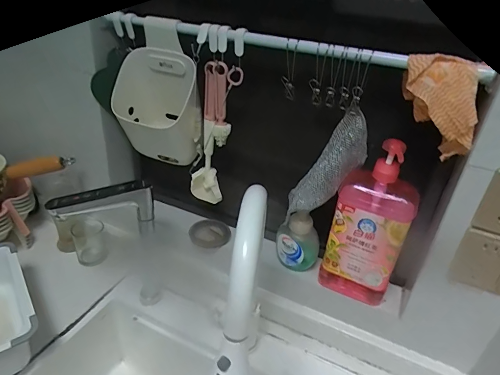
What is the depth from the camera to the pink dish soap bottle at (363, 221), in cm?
58.9
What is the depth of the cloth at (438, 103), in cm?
46.9
